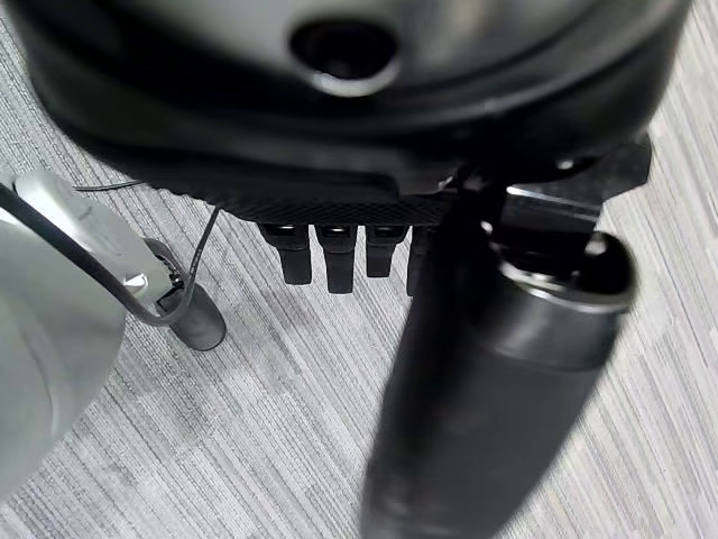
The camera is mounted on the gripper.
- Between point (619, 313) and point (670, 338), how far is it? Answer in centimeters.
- 108.1 centimeters
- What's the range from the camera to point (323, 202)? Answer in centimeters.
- 7.6 centimeters
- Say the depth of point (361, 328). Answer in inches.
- 24.6 inches
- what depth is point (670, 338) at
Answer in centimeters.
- 87.8 centimeters
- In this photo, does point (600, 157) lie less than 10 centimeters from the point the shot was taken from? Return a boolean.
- true
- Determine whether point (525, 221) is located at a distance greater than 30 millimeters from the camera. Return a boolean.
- true
